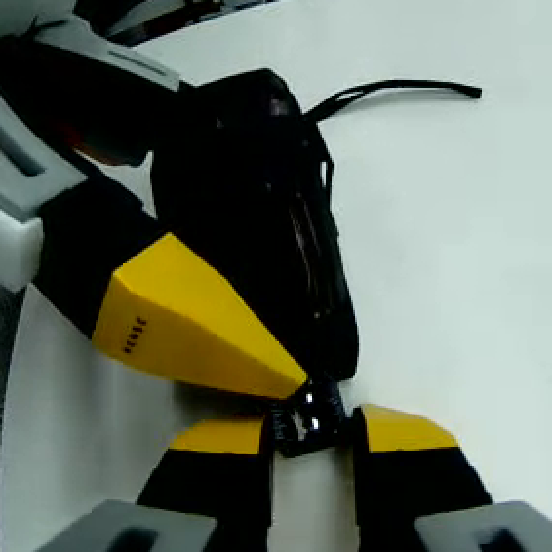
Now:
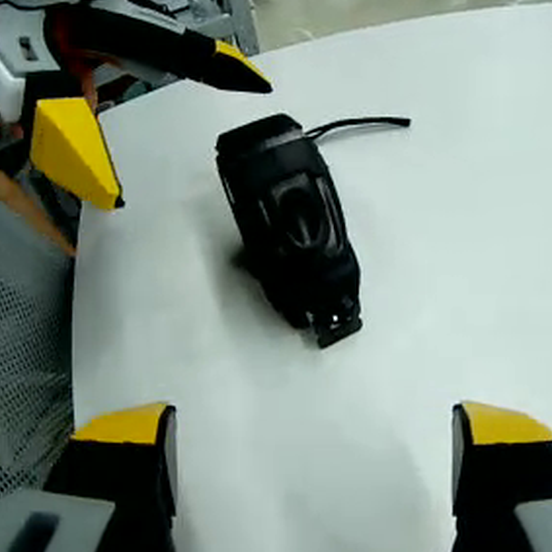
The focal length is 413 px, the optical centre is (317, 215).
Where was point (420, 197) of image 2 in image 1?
[483, 207]
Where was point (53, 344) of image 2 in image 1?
[1, 335]
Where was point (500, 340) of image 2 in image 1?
out of view
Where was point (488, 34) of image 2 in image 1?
out of view
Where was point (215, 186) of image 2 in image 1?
hidden
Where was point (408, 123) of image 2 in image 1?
[476, 92]
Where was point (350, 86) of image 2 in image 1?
[409, 39]
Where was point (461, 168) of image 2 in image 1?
[544, 170]
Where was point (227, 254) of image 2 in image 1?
hidden
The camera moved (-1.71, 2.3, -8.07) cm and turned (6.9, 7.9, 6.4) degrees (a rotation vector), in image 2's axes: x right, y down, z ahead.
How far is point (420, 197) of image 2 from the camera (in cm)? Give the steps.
In image 1: (483, 207)
Lens distortion: too large to triangulate
Estimated depth ≈ 26.8 cm
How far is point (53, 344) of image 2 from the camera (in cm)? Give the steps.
In image 1: (1, 335)
Lens distortion: too large to triangulate
Estimated depth ≈ 21.9 cm
